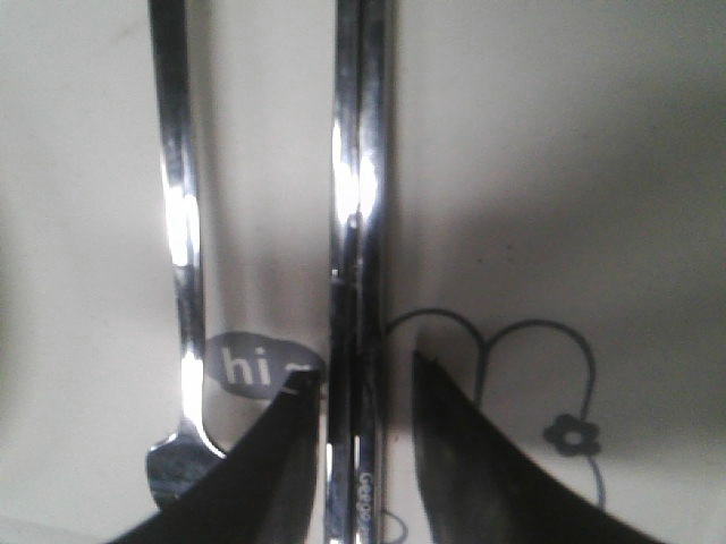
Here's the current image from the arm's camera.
Q1. Please tell me the depth of point (642, 149) as seen from the camera. Answer in inches.
A1. 4 in

Q2. I want to know how far point (584, 60) is from the camera.
[A] 24 in
[B] 4 in
[C] 13 in
[D] 7 in
A2. B

Q3. What is the distance between the camera and point (162, 236)?
[A] 7 in
[B] 2 in
[C] 3 in
[D] 5 in
A3. D

Q4. Where along the depth axis is point (722, 155), counting from the camera?
[A] 2 in
[B] 3 in
[C] 4 in
[D] 1 in
A4. C

Q5. Checking: how far is point (185, 410) from my camera right now?
[A] 5 in
[B] 9 in
A5. A

Q6. depth from camera for point (93, 244)
[A] 5 in
[B] 12 in
[C] 8 in
[D] 18 in
A6. A

Q7. How far into the scene is point (210, 121), counting from the camera?
[A] 7 in
[B] 5 in
A7. B

